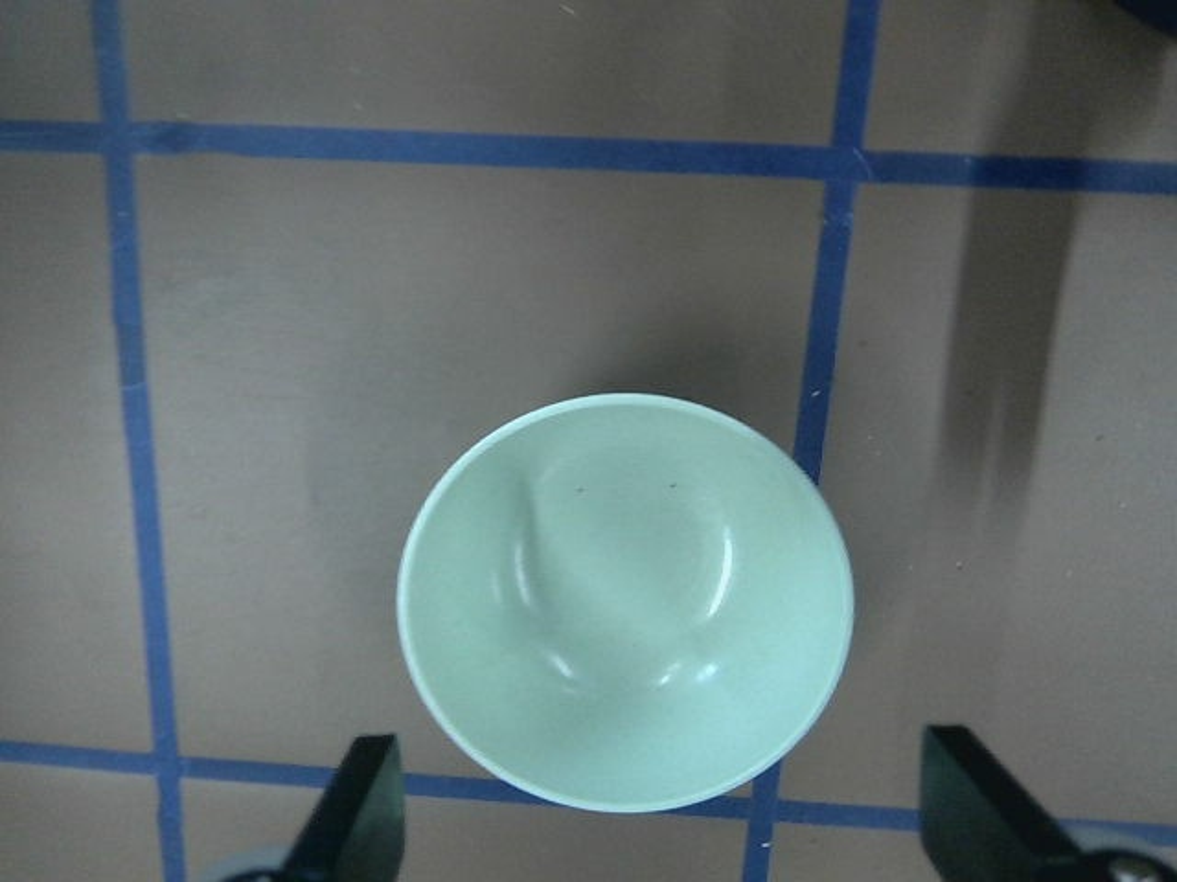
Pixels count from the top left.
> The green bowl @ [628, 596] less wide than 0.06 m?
No.
